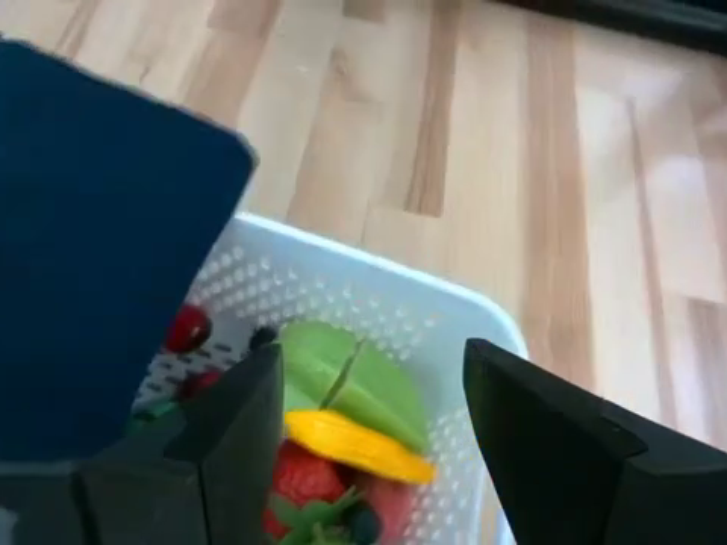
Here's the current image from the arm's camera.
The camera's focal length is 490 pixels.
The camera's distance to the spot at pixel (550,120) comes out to 13.7 in.
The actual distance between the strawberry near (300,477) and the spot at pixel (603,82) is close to 14.0 in.
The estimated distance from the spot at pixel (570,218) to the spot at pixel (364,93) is 6.1 in.
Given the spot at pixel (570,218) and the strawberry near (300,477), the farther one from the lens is the spot at pixel (570,218).
